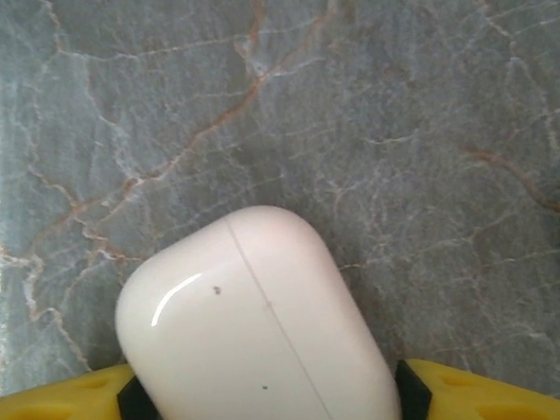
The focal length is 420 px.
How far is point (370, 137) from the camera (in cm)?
9.5
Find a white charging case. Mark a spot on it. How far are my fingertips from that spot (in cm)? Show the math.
Where the fingertips would meet: at (274, 379), depth: about 9.3 cm
White charging case: at (248, 344), depth: about 7.6 cm
Ahead = object depth - fingertip depth = 7.6 - 9.3 = -1.7 cm
Right of the fingertips: about -0.5 cm
Down from the fingertips: about -1.3 cm
Straight-line distance = sqrt(ahead^2 + right^2 + down^2) = sqrt((-1.7)^2 + (-0.5)^2 + (-1.3)^2) = 2.2 cm
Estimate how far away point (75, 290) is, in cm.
9.1
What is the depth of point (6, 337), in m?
0.091
